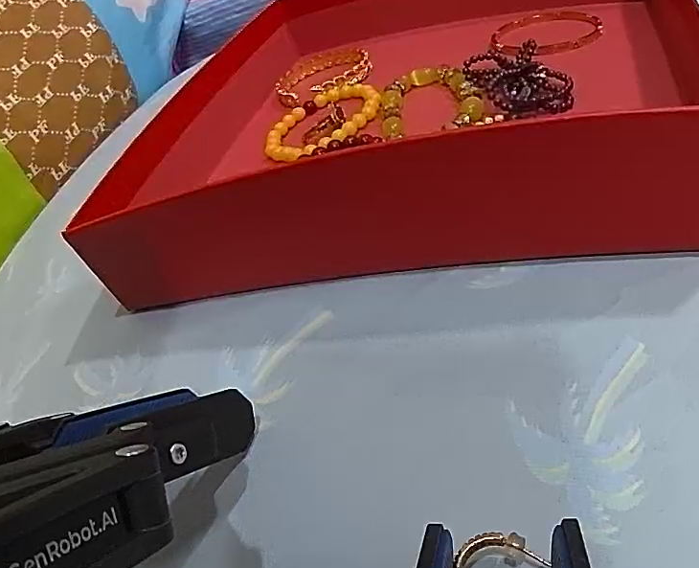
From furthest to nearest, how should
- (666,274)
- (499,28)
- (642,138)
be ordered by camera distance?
1. (499,28)
2. (666,274)
3. (642,138)

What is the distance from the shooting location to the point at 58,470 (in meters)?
0.09

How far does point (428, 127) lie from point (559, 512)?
0.19 meters

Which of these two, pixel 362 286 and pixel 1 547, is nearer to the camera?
pixel 1 547

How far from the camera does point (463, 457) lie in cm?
14.3

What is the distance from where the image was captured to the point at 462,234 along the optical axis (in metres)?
0.18

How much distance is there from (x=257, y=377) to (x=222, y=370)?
0.68 inches

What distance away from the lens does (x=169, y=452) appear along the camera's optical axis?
0.14 meters

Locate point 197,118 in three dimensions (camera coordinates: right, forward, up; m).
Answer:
(-0.083, 0.302, 0.089)

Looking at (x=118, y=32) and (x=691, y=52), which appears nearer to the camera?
(x=691, y=52)

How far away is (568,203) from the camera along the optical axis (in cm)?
15.9

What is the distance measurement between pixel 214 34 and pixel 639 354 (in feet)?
1.84

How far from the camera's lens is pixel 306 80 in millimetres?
363

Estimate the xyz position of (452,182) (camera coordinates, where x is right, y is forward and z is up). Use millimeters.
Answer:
(28, 164, 29)

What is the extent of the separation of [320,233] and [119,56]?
0.41m

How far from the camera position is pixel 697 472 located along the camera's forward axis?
0.373ft

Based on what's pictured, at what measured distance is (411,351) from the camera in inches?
6.86

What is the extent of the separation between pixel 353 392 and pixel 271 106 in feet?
0.76

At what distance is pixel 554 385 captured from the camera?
0.480 ft

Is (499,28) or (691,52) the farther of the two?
(499,28)

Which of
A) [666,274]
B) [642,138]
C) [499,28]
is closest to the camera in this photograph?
[642,138]

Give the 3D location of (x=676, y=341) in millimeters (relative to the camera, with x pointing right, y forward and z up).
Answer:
(86, 140, -13)

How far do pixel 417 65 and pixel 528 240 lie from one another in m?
0.19
